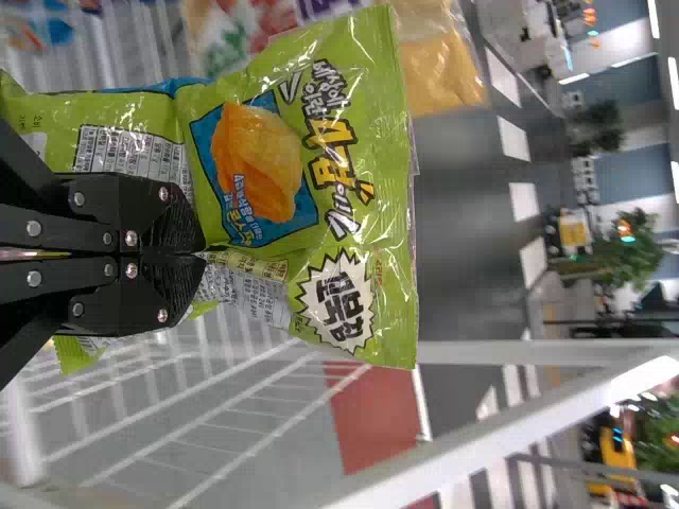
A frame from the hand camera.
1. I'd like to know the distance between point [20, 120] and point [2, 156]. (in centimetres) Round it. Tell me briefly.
Close to 13 centimeters.
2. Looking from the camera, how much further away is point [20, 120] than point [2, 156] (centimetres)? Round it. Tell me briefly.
Estimated 10 centimeters.
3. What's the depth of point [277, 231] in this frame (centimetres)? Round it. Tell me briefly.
Depth: 18 centimeters.
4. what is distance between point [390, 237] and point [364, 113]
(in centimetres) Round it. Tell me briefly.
About 5 centimeters.
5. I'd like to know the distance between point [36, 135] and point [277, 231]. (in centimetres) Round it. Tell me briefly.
~12 centimeters
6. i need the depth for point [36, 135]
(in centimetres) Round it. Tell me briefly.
19 centimeters.
